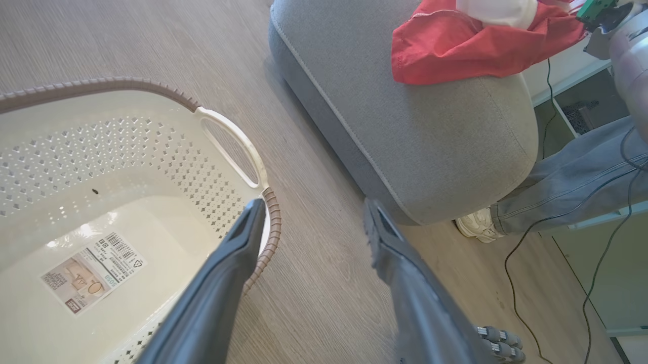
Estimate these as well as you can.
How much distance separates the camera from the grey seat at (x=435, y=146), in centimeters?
41.6 centimeters

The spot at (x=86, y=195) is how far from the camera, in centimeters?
29.6 centimeters

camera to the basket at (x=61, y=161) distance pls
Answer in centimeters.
24.7 centimeters

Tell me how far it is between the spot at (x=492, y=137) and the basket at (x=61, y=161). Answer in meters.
0.552 meters

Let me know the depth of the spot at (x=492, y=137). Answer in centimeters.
37.7 centimeters

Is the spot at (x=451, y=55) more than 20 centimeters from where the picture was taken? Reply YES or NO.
YES

